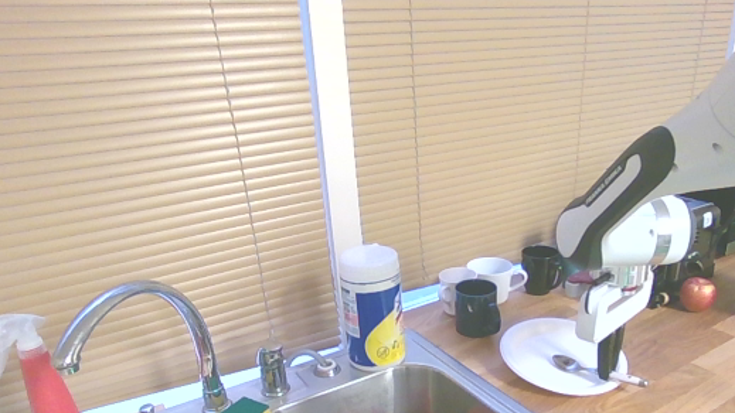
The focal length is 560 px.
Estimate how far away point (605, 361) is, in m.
0.913
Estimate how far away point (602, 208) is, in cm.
67.2
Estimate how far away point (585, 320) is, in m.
0.831
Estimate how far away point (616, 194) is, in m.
0.644
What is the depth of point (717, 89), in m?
0.518
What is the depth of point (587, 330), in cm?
83.3
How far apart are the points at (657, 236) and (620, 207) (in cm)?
11.8
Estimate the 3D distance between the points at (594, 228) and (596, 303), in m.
0.166
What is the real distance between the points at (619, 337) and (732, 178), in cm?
40.6
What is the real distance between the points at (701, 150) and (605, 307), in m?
0.326
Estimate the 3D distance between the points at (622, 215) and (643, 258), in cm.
11.2
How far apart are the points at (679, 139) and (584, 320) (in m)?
0.334
